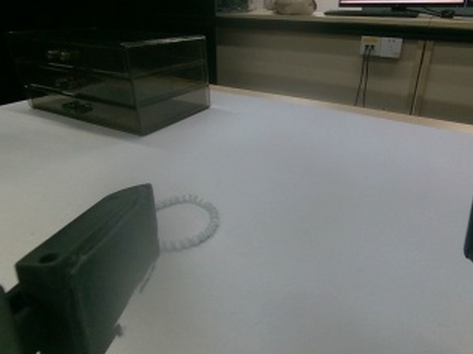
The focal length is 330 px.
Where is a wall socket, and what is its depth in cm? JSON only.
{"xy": [385, 45], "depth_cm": 137.1}
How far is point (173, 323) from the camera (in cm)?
16.9
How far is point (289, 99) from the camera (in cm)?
57.2
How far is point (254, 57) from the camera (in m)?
1.664
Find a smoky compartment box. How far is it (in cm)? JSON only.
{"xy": [122, 80], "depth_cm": 36.3}
